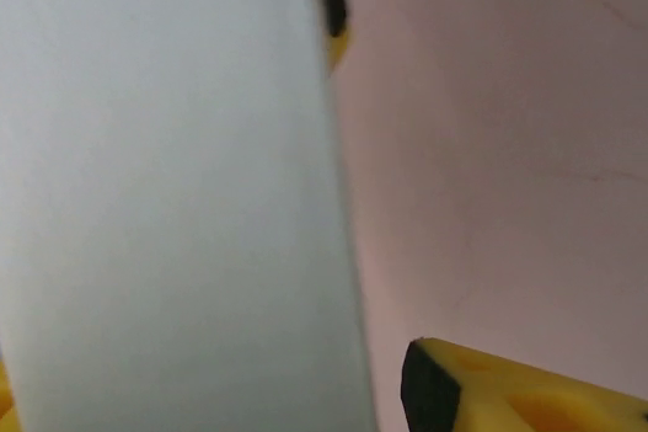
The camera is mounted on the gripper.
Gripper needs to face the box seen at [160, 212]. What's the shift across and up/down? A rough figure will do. Move the gripper 12 millimetres to the left and 46 millimetres up.
